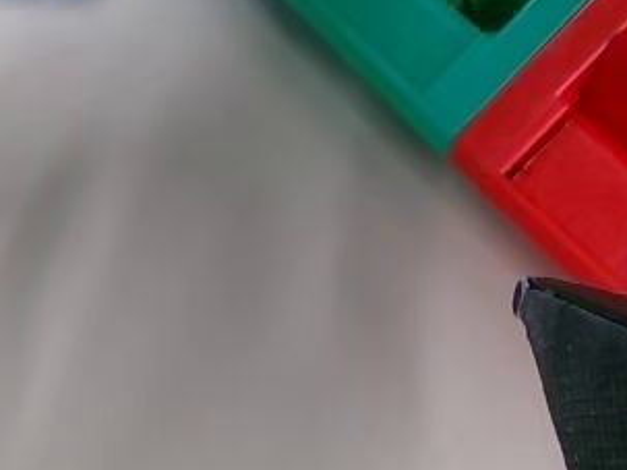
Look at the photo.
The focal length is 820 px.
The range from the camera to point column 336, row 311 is twenty centimetres.
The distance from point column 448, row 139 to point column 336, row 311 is five centimetres.
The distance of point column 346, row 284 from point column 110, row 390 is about six centimetres.
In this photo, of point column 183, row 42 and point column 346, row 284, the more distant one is point column 183, row 42.
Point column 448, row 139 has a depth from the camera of twenty-one centimetres.
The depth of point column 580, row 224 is twenty centimetres.
